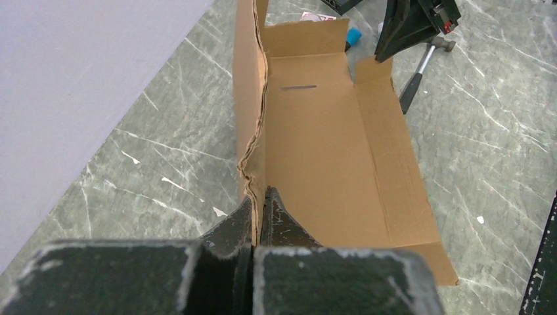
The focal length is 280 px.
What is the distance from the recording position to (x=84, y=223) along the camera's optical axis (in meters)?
0.494

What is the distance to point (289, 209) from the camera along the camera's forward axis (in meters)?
0.383

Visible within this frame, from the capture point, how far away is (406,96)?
47.2 cm

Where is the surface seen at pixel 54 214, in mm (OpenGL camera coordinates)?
(-407, -101, -510)

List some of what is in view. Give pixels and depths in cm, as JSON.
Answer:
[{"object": "paper box", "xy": [328, 151], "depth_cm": 41.3}]

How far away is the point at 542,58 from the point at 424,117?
0.221m

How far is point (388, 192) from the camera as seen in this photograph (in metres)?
0.386

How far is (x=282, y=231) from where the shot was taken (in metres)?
0.086

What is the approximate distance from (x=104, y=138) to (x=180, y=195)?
21.5cm

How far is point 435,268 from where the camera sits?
1.133 ft

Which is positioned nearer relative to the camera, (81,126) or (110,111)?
(81,126)

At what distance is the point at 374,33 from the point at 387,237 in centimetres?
38.5

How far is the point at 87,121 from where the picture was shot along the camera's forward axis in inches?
20.16

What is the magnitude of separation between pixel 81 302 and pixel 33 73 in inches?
20.79

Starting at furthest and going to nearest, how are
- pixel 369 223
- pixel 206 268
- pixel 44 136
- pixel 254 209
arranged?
pixel 44 136
pixel 369 223
pixel 254 209
pixel 206 268

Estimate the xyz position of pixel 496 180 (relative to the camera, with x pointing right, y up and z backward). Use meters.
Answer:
(0.320, -0.031, -0.411)

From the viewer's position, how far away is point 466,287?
370 mm

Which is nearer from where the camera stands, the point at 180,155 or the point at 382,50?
the point at 382,50
